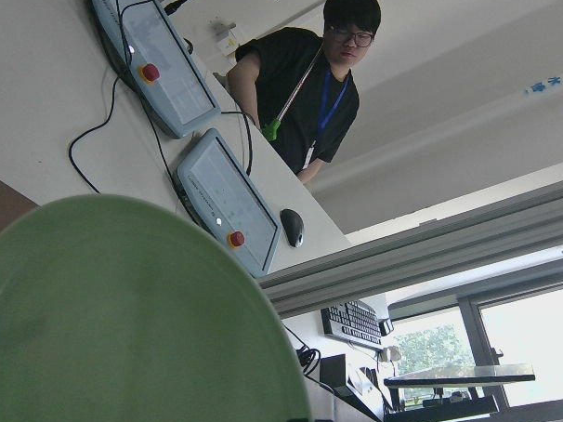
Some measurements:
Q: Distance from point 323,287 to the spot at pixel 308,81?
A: about 118.4 centimeters
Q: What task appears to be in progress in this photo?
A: A person appears to be standing at a table of control equipment while holding a stick-like tool with a green end, although the exact task is unclear.
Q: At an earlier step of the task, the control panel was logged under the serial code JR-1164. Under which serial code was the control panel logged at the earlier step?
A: The control panel was logged under the serial code JR-1164.
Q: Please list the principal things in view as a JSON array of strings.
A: ["person", "control panels with red buttons", "computer mouse", "keyboard", "cables", "table", "window", "large green rounded object", "grey metal beam"]
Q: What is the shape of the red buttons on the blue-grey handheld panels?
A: Round
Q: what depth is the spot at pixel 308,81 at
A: about 153.1 centimeters
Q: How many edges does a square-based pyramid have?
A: Eight edges
